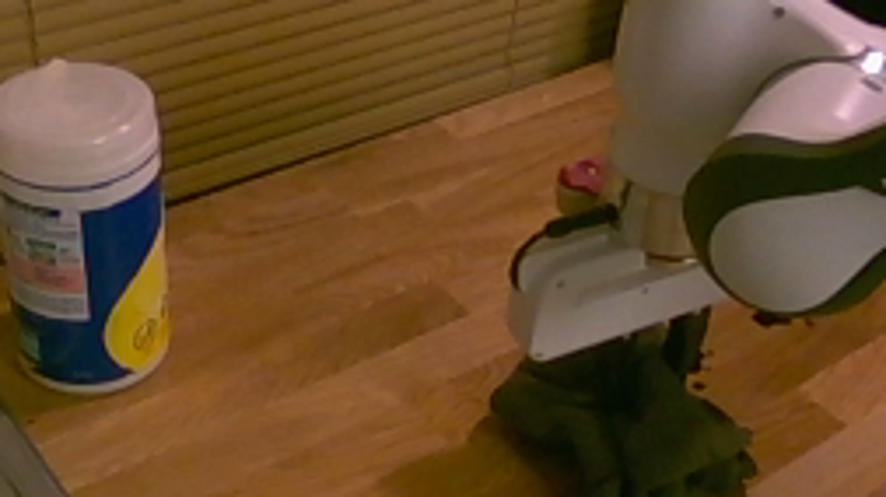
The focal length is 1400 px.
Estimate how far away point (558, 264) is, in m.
0.81
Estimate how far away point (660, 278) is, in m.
0.85
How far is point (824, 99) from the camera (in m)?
0.69
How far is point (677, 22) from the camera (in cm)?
71.9
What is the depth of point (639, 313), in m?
0.86
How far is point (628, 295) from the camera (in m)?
0.85
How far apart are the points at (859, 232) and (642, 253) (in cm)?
20.6
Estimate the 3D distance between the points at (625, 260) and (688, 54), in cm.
15.4
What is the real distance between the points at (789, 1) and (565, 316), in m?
0.24
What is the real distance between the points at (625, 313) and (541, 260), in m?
0.07
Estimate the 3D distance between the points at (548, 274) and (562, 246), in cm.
1.9
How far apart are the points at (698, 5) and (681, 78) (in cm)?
4.2
